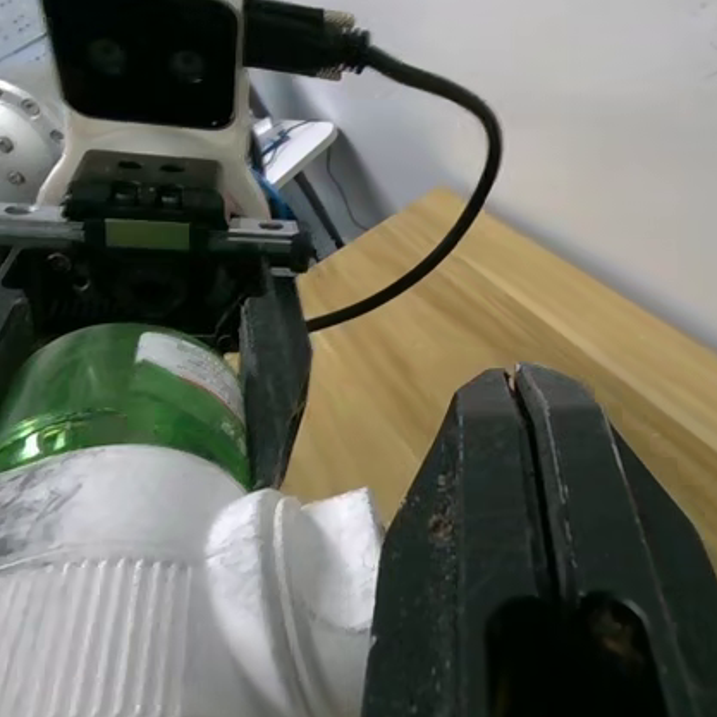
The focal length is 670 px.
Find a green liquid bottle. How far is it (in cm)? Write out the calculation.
Pixel: (42, 422)
Opposite edges: (6, 400), (242, 407)
Size in pixels = sqrt((242 - 6)^2 + (407 - 400)^2) = 236 px
Real size: about 4.2 cm
Depth = focal length * real size / size in pixels = 670 * 4.2 / 236 = 11.9 cm
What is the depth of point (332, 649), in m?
0.082
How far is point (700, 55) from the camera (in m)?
0.314
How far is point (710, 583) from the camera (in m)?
0.062
